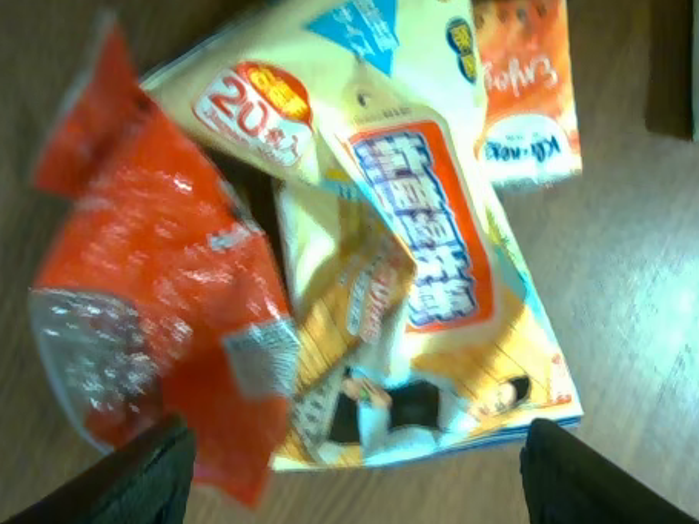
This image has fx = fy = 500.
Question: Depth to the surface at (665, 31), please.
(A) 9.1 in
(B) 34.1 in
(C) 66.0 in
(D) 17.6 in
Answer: (A)

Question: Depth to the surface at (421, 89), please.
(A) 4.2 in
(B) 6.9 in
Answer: (B)

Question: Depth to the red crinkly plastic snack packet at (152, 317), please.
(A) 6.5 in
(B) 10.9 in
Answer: (A)

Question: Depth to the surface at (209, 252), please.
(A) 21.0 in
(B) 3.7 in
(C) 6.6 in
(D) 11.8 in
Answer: (C)

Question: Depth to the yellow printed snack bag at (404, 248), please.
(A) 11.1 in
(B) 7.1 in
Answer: (B)

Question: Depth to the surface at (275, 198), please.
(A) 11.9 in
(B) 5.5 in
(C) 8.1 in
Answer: (C)

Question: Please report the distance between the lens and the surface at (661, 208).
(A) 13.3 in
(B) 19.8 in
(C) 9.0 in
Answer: (C)

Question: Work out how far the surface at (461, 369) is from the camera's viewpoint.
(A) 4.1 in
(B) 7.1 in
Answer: (B)

